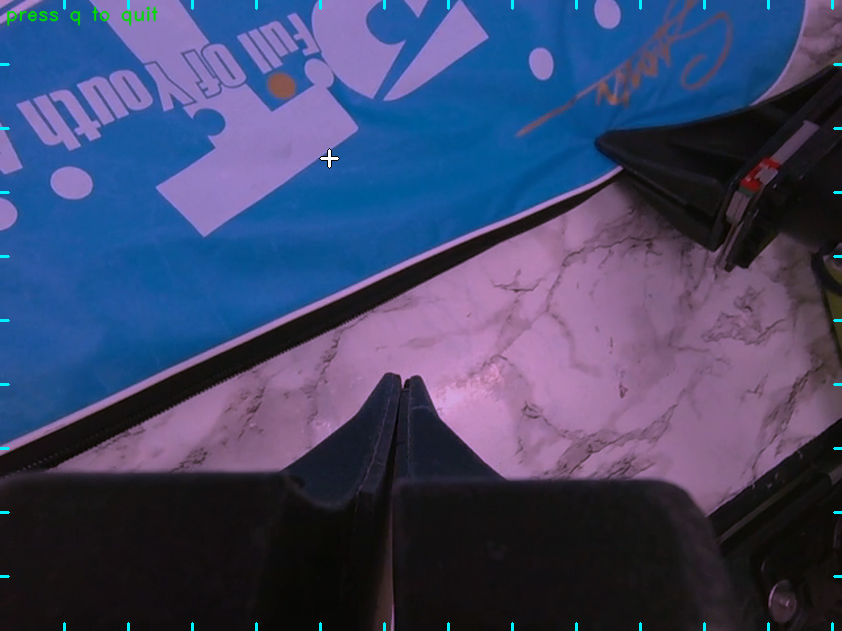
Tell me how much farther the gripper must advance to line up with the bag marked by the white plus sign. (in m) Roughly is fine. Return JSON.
{"answer_m": 0.12}
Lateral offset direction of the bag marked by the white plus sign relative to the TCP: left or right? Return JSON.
{"answer": "left"}
